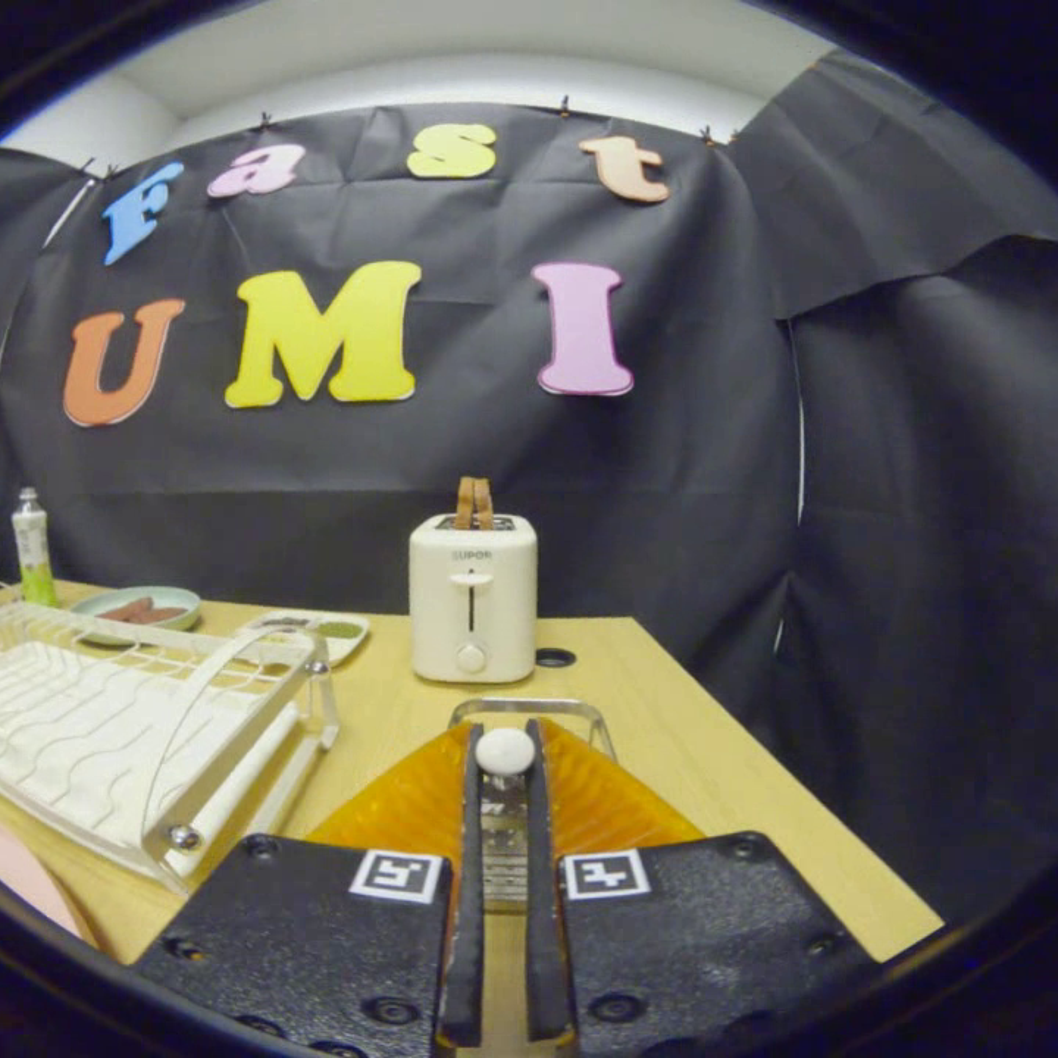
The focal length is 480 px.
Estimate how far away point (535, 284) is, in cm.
71.7
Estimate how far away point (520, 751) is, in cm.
11.5
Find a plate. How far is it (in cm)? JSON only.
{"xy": [171, 597], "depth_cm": 62.5}
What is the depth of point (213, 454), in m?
0.700
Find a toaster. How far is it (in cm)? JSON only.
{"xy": [470, 563], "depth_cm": 41.5}
